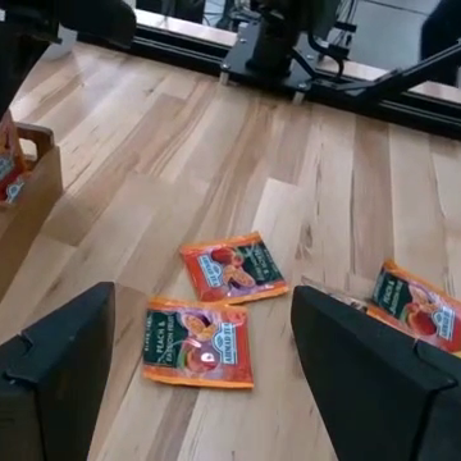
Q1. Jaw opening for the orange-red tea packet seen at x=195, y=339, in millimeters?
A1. 73

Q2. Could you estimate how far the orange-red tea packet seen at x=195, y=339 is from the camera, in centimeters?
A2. 29.0

